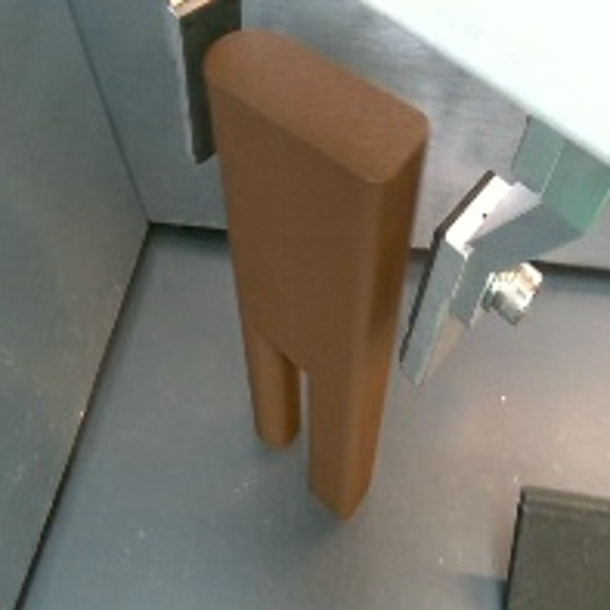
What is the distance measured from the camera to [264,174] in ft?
0.442

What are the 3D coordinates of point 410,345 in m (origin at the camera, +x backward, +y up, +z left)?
(-0.127, -0.008, -0.027)

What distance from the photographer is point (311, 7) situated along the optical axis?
0.944ft

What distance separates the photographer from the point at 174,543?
0.219m

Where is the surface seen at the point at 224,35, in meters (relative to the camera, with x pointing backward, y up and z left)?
(-0.149, 0.062, 0.025)

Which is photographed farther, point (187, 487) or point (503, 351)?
point (503, 351)

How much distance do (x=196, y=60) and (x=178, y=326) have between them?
0.153 m

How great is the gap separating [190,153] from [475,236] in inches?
3.71

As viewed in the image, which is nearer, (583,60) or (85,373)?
(583,60)

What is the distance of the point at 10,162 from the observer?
24.6cm

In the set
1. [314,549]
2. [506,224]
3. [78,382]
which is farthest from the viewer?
[78,382]

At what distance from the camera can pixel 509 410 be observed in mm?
252

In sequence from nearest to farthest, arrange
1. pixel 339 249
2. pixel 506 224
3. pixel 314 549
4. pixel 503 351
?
pixel 506 224 → pixel 339 249 → pixel 314 549 → pixel 503 351

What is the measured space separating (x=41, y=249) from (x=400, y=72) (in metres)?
0.212

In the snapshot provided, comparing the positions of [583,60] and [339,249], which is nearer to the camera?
[583,60]

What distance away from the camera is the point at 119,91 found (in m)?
0.303

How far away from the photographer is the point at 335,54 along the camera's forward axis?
288 mm

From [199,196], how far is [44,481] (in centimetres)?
15.2

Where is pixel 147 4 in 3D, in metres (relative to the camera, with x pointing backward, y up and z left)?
(-0.298, 0.139, 0.098)

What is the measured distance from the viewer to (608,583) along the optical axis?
0.192 meters

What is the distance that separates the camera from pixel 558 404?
0.830ft

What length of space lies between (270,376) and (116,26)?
20.9 centimetres

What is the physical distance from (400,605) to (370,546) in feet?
0.073
